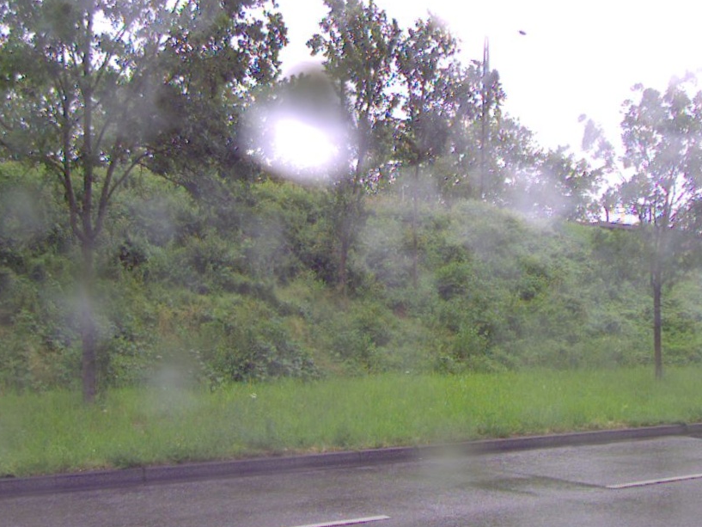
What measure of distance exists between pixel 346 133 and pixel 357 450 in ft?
45.1

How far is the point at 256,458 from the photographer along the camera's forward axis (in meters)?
10.3

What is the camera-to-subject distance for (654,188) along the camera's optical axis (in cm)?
1999

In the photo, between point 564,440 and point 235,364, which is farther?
point 235,364

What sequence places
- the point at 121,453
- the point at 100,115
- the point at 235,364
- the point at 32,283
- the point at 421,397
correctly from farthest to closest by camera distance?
the point at 32,283, the point at 235,364, the point at 421,397, the point at 100,115, the point at 121,453

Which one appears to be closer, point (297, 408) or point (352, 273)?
point (297, 408)

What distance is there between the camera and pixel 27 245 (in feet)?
64.4

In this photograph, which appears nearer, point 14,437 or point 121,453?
point 121,453

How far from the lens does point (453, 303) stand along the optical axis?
23.7 meters

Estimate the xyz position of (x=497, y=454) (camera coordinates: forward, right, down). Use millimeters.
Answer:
(13059, 2228, 2812)

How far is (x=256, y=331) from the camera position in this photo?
17935mm

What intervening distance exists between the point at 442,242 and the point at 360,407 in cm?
1736

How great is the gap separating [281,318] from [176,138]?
930 centimetres

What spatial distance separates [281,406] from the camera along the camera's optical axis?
13357mm

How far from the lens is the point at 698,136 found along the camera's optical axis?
72.2 feet

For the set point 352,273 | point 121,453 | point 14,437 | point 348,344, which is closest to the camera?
point 121,453

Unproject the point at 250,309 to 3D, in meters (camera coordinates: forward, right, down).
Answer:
(20.91, -2.52, 1.09)

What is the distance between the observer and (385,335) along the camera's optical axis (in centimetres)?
2112

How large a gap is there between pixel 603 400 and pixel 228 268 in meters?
10.2

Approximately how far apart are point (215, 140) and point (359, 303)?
37.5ft

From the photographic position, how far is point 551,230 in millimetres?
35027

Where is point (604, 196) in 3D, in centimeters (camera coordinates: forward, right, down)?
(2270, 648, -163)

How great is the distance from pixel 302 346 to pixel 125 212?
7.54 meters
